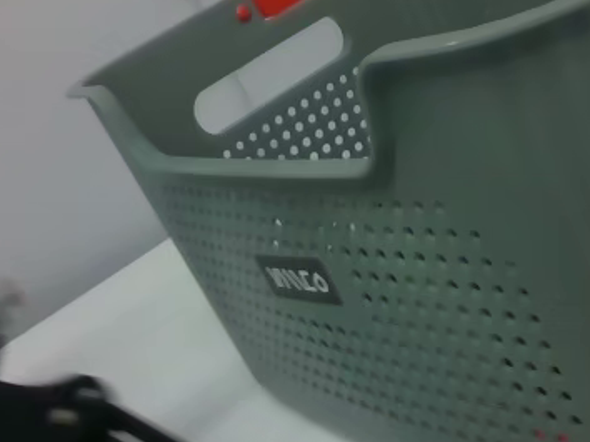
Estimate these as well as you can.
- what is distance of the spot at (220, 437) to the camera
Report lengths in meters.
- approximately 0.544 m
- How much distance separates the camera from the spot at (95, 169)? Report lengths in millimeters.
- approximately 912 mm
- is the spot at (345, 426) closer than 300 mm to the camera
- no
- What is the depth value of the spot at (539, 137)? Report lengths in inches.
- approximately 10.6 in
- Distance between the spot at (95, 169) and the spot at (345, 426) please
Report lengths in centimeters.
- approximately 50.1 cm
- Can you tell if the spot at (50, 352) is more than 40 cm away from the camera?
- yes
